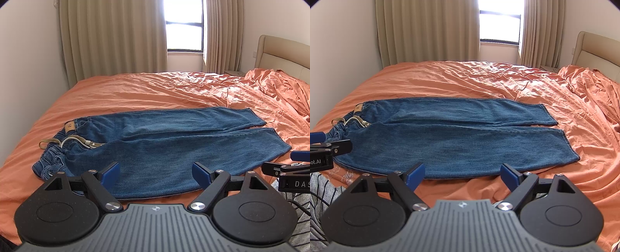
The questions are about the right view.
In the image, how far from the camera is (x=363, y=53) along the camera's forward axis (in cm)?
125.6

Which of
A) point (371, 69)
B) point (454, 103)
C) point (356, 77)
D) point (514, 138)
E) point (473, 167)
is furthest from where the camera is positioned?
point (371, 69)

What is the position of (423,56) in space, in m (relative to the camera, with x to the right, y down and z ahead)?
(-0.546, -0.982, 1.686)

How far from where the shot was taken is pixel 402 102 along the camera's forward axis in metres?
0.637

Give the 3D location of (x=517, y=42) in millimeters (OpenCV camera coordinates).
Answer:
(760, -1246, 1678)

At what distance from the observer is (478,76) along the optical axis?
2.987ft

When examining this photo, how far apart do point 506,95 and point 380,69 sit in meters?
1.893

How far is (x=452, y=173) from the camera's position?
34.0cm

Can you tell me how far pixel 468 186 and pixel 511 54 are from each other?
196.7 centimetres

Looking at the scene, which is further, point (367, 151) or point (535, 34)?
point (535, 34)

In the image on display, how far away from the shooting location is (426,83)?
79.3 cm

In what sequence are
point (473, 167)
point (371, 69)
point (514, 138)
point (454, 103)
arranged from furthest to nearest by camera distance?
point (371, 69)
point (454, 103)
point (514, 138)
point (473, 167)

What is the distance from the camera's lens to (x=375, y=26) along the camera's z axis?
1.338 metres

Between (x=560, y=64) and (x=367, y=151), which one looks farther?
(x=560, y=64)

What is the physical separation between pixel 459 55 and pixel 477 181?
1.729m

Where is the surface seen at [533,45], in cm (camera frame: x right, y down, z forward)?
(90.9, -112.8, 150.9)

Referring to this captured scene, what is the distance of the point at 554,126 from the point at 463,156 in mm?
400

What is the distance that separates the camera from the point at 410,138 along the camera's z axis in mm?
447

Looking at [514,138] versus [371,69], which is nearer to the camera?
[514,138]

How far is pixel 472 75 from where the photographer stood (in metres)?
0.923

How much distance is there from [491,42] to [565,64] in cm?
108.0

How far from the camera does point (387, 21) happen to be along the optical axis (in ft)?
4.399

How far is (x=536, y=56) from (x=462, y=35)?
39.88 inches
